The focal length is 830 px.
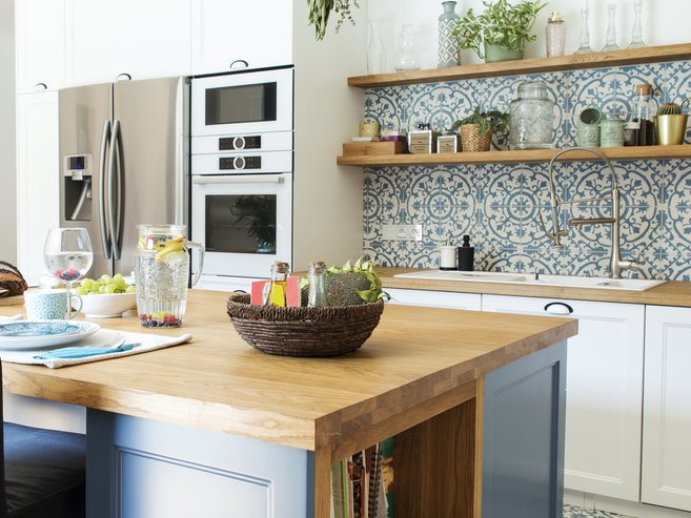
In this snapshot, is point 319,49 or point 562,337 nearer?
point 562,337

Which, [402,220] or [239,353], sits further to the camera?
[402,220]

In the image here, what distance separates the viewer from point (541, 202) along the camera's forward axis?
375cm

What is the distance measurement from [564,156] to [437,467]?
2162 millimetres

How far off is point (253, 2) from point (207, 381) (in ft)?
9.16

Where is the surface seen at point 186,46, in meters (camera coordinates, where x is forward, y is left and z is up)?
(3.92, 0.75, 1.00)

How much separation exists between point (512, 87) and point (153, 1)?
5.75 ft

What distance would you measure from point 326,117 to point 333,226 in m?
0.51

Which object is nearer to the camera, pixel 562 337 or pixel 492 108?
pixel 562 337

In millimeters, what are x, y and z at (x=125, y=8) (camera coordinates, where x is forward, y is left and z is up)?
(4109, 1090, 1240)

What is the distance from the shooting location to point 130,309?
2.06 m

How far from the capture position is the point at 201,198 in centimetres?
389

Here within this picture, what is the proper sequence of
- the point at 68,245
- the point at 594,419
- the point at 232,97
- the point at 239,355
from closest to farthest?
the point at 239,355, the point at 68,245, the point at 594,419, the point at 232,97

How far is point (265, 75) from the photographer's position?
144 inches

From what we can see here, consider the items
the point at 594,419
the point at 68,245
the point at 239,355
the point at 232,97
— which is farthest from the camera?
the point at 232,97

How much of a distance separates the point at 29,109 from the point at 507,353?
11.9 feet

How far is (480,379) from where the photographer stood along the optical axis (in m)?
1.61

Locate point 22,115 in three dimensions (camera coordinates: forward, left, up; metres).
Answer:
(4.53, 1.79, 0.80)

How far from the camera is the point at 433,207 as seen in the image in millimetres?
4008

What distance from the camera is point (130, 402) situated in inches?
47.0

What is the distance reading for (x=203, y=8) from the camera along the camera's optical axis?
12.7 feet

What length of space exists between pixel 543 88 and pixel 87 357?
2.74m

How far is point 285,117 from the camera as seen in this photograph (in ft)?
11.9
